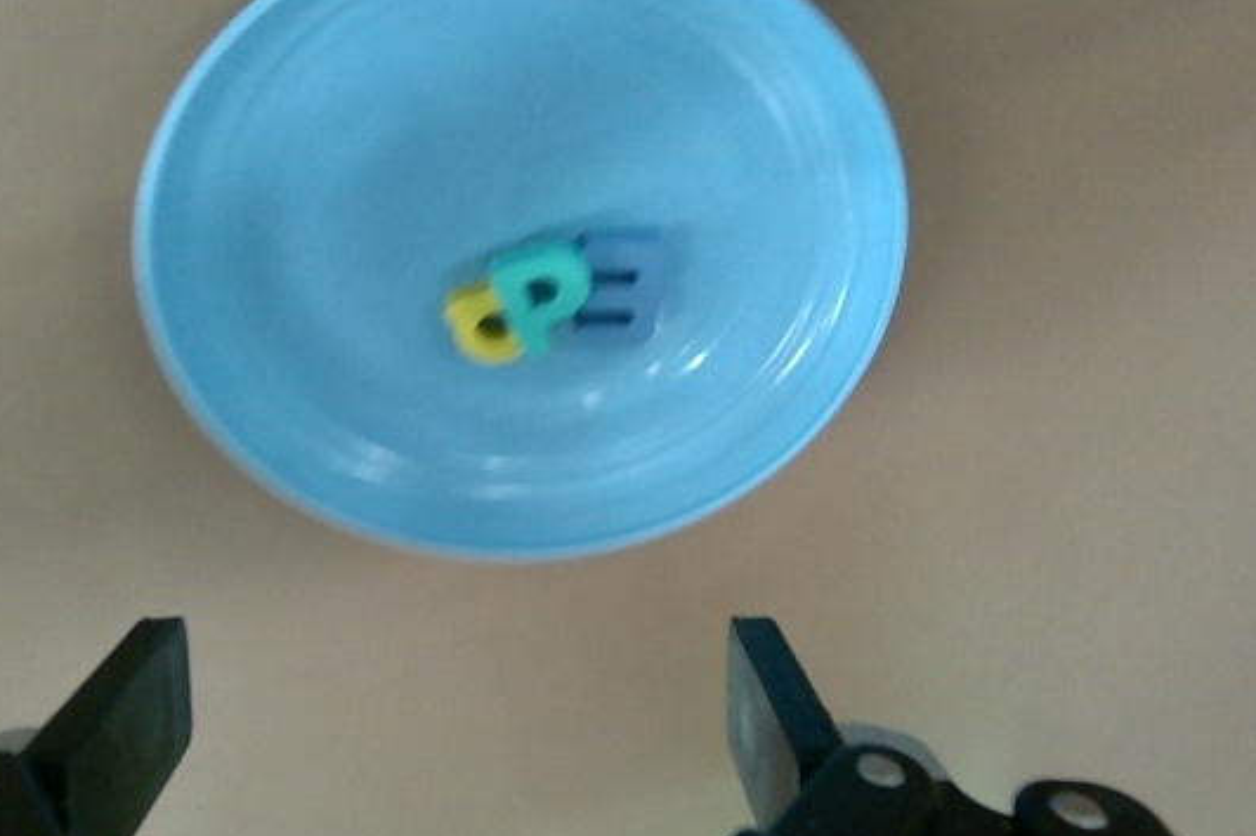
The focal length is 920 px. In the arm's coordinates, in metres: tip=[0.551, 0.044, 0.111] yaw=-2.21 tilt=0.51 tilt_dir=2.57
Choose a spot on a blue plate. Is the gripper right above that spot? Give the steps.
Blue plate: at (489, 79)
Spot straight below the gripper: (464, 291)
Gap right in the picture ≈ 0.009 m
Gap up in the picture ≈ 0.059 m
Picture right, in the arm's axes = (cos(yaw), sin(yaw)) = (cos(-2.21), sin(-2.21)) = (-0.597, -0.803)
Picture up, in the arm's axes = (-sin(yaw), cos(yaw)) = (0.803, -0.597)
Move = gap right * picture right + gap up * picture up = 0.009 * (-0.597, -0.803) + 0.059 * (0.803, -0.597) = (0.042, -0.042) m
Goal = tip + move = (0.551, 0.044) + (0.042, -0.042) = (0.593, 0.002) m
Length of the move = sqrt(0.042^2 + (-0.042)^2) = 0.059 m
Lined up (within 0.02 m)? 0.059 >= 0.02, so no
